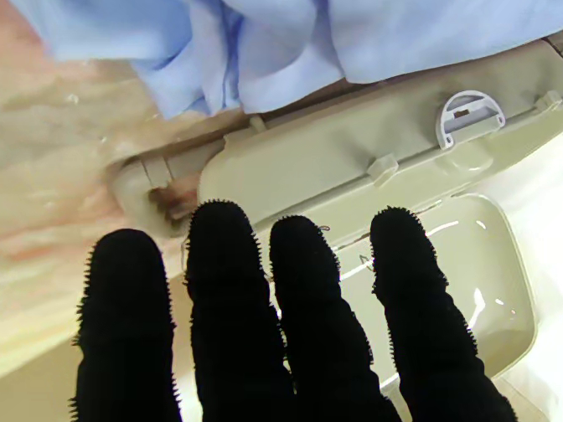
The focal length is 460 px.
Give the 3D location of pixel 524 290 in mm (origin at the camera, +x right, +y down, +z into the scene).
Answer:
(300, 98, 522)

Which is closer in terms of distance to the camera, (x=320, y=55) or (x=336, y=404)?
(x=336, y=404)

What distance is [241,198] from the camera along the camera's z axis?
234 millimetres

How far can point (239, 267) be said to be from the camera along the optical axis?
0.346 ft

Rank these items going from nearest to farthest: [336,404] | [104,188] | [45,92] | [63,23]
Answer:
[336,404], [63,23], [45,92], [104,188]

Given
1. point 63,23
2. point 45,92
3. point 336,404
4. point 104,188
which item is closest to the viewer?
point 336,404

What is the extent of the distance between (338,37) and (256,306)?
0.245 ft

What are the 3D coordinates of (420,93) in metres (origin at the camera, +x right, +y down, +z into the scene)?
(0.076, -0.063, 0.243)

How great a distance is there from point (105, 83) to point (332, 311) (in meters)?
0.14

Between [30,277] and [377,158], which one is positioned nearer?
[377,158]

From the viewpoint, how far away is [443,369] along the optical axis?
92 millimetres

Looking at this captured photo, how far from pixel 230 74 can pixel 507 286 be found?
504mm

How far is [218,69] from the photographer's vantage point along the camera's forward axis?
0.13m

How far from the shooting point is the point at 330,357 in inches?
3.90

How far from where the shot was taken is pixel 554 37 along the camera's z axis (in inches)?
10.66

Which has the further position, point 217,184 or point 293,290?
point 217,184

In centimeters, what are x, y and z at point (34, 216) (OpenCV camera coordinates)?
(-13.3, 0.4, 27.5)

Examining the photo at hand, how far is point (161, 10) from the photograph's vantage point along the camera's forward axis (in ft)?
0.45

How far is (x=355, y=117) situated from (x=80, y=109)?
123 mm

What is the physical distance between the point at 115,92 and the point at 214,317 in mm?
127

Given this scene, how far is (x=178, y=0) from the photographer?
13.5cm

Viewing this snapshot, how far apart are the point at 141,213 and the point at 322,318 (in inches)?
8.38

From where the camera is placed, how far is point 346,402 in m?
0.09
